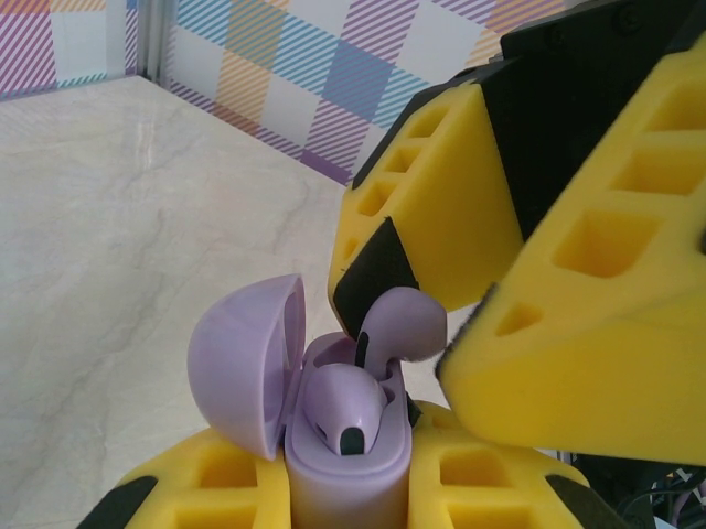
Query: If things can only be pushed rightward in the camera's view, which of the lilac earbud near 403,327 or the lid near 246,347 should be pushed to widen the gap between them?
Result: the lilac earbud
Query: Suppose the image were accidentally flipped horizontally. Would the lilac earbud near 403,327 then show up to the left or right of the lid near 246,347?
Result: left
